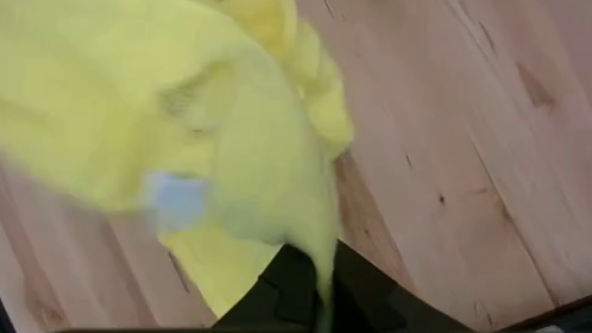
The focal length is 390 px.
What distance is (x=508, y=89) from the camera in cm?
30.5

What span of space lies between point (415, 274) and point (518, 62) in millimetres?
183

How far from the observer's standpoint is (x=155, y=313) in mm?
337

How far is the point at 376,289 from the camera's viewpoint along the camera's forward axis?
7.1 centimetres

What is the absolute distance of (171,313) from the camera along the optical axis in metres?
0.336

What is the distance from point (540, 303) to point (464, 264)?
6.5cm

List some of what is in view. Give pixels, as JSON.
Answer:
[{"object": "yellow garment", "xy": [309, 222]}]

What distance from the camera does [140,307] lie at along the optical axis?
33.9cm

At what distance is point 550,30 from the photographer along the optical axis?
301mm

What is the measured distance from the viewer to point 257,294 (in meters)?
0.068

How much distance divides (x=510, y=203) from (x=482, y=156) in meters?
0.043

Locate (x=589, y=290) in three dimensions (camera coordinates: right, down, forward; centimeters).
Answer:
(22.6, 9.6, 30.0)

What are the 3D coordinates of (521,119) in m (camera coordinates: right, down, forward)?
(0.173, -0.036, 0.304)

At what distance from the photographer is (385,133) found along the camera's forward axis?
315 millimetres
